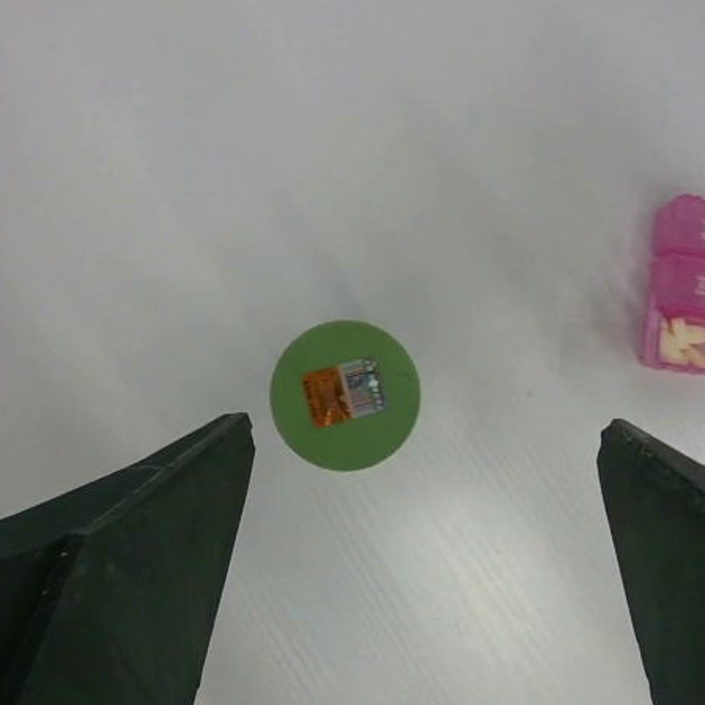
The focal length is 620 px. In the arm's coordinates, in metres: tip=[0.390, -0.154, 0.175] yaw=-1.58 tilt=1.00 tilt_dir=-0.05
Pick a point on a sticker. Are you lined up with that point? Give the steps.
Sticker: pixel (340, 394)
Spot straight below the gripper: (415, 435)
Error right in the picture ≈ -0.024 m
Error up in the picture ≈ 0.014 m
Picture right, in the arm's axes = (cos(yaw), sin(yaw)) = (cos(-1.58), sin(-1.58)) = (-0.009, -1.000)
Picture up, in the arm's axes = (-sin(yaw), cos(yaw)) = (1.000, -0.009)
Move = error right × picture right + error up × picture up = -0.024 × (-0.009, -1.000) + 0.014 × (1.000, -0.009) = (0.014, 0.024) m
Target = tip + move = (0.390, -0.154) + (0.014, 0.024) = (0.404, -0.130) m
Length of the move = √(0.014² + 0.024²) = 0.028 m
Lined up (within 0.02 m)? 0.028 ≥ 0.02, so no
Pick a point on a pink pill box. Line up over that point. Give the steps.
Pink pill box: pixel (701, 236)
Spot straight below the gripper: (415, 435)
Error right in the picture ≈ 0.141 m
Error up in the picture ≈ 0.095 m
Picture right, in the arm's axes = (cos(yaw), sin(yaw)) = (cos(-1.58), sin(-1.58)) = (-0.009, -1.000)
Picture up, in the arm's axes = (-sin(yaw), cos(yaw)) = (1.000, -0.009)
Move = error right × picture right + error up × picture up = 0.141 × (-0.009, -1.000) + 0.095 × (1.000, -0.009) = (0.094, -0.142) m
Target = tip + move = (0.390, -0.154) + (0.094, -0.142) = (0.484, -0.296) m
Length of the move = √(0.094² + (-0.142)²) = 0.170 m
Lined up before moving (within 0.02 m)? 0.170 ≥ 0.02, so no
